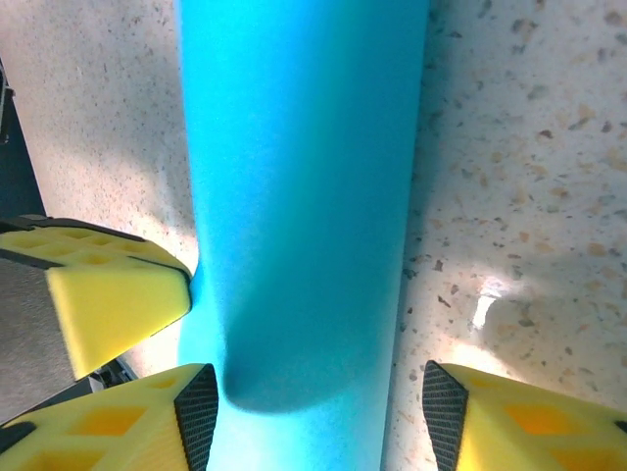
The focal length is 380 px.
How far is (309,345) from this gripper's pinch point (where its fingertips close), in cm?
0.9

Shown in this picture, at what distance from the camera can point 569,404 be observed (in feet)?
0.220

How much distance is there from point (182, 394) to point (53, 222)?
0.121 meters

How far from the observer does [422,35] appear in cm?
8.2

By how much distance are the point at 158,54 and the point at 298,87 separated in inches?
5.62

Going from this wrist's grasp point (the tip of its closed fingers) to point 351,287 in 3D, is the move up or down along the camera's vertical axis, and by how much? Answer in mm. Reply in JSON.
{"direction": "up", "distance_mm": 23}

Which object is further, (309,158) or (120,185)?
(120,185)

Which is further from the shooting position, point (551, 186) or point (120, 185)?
point (120, 185)

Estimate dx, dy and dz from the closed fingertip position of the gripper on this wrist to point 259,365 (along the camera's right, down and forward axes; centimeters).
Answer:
(-1.6, -0.2, 0.6)

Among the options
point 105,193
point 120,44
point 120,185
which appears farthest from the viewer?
point 105,193

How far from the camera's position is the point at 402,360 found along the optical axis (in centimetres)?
12.1

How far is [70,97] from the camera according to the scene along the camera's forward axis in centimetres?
31.2

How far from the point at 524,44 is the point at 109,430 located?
10.8cm

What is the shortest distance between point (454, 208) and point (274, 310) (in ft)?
0.166

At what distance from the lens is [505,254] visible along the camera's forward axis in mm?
88

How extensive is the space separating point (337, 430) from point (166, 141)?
16.6cm

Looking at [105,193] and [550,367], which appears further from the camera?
[105,193]

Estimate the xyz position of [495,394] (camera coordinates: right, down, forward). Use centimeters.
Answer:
(3.4, 2.9, 7.1)

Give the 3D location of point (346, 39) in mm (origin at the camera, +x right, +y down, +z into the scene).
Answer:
(6, -38, 72)

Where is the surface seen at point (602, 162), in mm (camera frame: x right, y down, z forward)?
(53, -14, 70)

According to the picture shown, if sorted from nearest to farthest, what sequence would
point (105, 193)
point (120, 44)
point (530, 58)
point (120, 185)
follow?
point (530, 58) < point (120, 44) < point (120, 185) < point (105, 193)

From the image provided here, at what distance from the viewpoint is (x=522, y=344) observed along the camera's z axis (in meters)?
0.091

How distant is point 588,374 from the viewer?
0.082 meters

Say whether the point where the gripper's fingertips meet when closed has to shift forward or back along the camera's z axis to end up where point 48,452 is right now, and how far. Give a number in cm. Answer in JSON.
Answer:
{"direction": "back", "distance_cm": 3.7}

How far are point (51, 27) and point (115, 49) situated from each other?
135mm

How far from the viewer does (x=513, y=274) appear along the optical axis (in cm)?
8.8

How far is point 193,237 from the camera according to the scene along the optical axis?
0.685 ft
